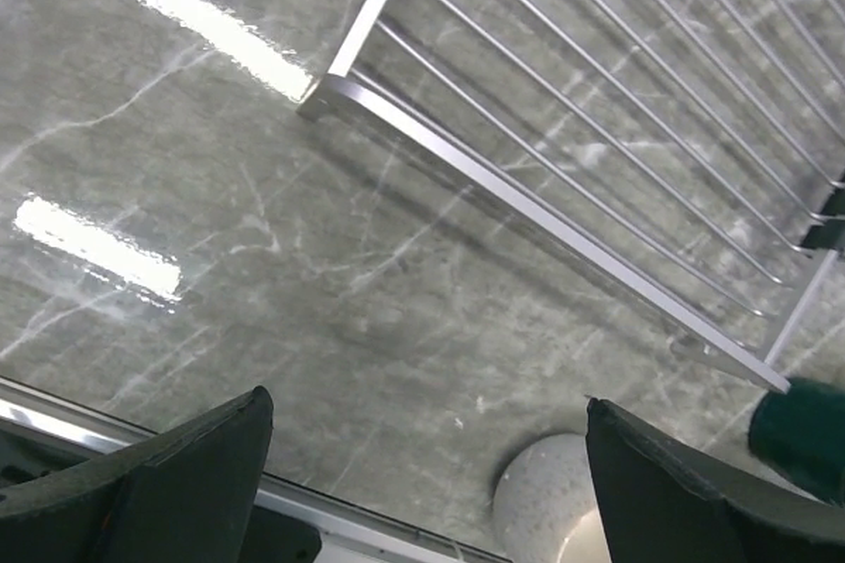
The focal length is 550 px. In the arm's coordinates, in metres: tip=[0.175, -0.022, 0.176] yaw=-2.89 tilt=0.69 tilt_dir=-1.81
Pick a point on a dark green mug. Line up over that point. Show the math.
Dark green mug: pixel (828, 439)
Where the gripper would land: (326, 290)
Gap right in the image ≈ 0.341 m
Gap up in the image ≈ -0.116 m
Image right, in the arm's axes = (cos(yaw), sin(yaw)) = (cos(-2.89), sin(-2.89)) = (-0.969, -0.249)
Image up, in the arm's axes = (-sin(yaw), cos(yaw)) = (0.249, -0.969)
Move = gap right × image right + gap up × image up = 0.341 × (-0.969, -0.249) + (-0.116) × (0.249, -0.969) = (-0.359, 0.027) m
Goal = tip + move = (0.175, -0.022) + (-0.359, 0.027) = (-0.184, 0.005) m
Length of the move = √((-0.359)² + 0.027²) = 0.360 m
Lined up before the move (within 0.02 m)? 0.360 ≥ 0.02, so no
